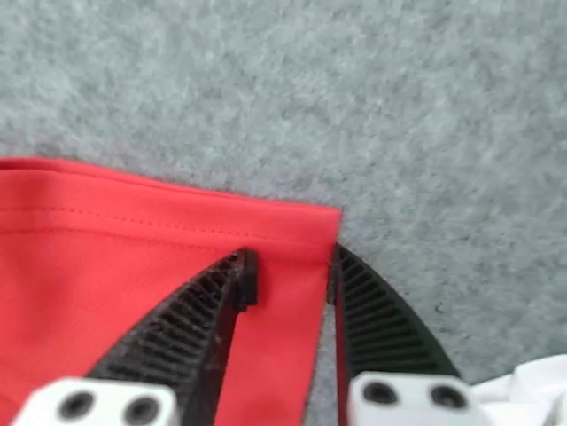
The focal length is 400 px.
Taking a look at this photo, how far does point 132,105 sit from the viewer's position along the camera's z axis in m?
0.114

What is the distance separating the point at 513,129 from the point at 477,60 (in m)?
0.023

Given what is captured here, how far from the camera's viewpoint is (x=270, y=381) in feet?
0.441

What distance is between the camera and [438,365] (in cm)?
8.3

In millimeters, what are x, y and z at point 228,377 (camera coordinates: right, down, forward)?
(-17, 56, 134)

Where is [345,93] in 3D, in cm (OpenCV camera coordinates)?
(1.9, -3.3, 11.6)

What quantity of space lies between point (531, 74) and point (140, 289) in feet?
0.435

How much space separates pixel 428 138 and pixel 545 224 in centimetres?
4.8

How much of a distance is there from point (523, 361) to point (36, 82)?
0.175 metres

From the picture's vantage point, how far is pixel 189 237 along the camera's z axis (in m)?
0.121

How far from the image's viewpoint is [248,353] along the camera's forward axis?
0.433ft

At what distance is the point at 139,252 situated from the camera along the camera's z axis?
122 mm

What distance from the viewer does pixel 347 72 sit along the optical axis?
0.377 feet

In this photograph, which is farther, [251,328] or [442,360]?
[251,328]

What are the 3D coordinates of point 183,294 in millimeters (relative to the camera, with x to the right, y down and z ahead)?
(-25, 22, 104)

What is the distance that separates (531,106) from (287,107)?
0.072m

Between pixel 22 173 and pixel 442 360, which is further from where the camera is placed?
pixel 22 173

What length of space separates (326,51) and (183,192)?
0.057 meters

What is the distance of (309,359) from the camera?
5.23 inches

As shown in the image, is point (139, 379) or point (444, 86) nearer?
point (139, 379)

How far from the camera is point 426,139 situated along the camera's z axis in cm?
12.0
